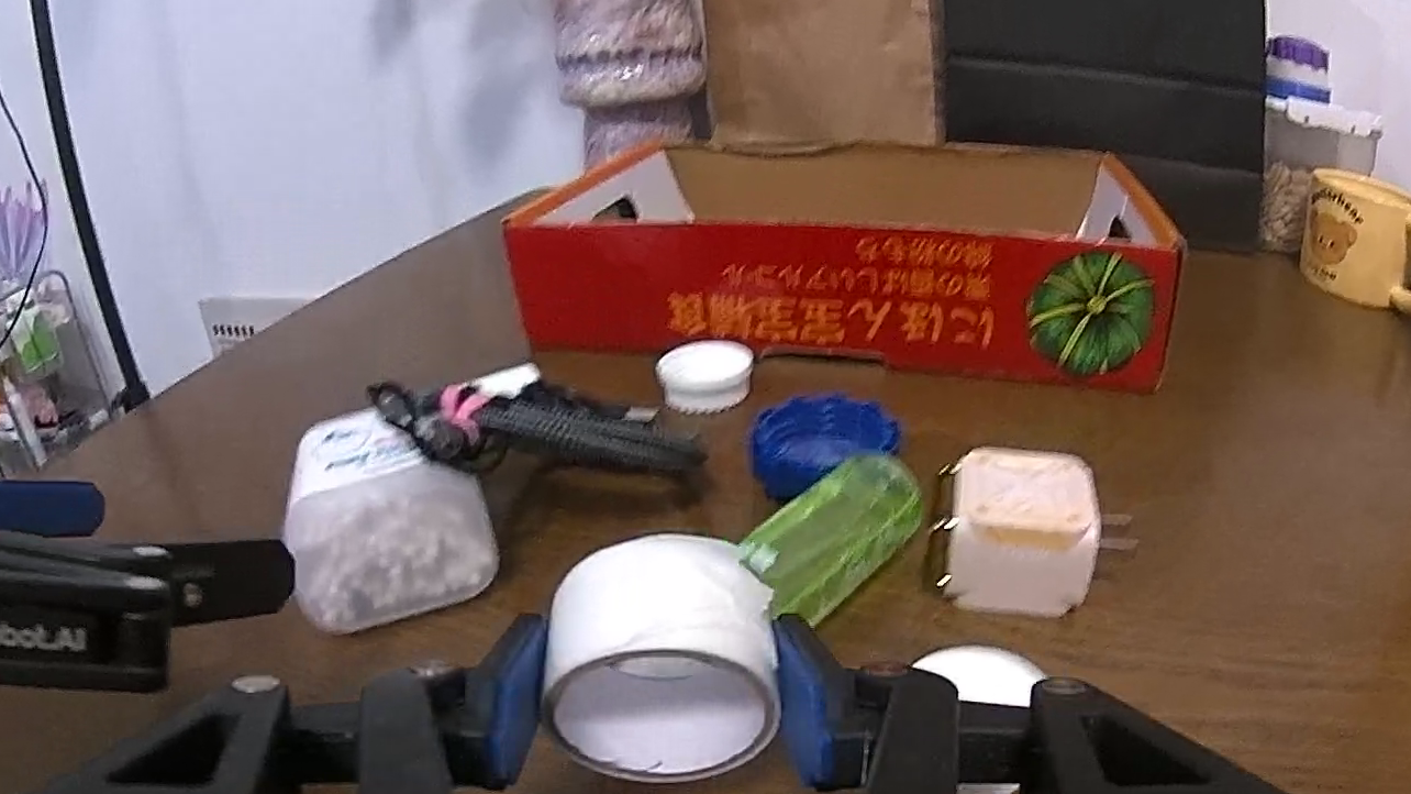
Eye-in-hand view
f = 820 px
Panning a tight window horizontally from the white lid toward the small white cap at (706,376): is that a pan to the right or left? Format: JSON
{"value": "left"}
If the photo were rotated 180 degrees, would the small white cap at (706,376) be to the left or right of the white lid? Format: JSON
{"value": "right"}
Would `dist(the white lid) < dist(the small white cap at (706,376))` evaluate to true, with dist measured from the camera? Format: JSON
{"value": "yes"}
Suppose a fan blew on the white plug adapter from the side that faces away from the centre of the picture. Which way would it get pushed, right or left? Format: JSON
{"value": "left"}
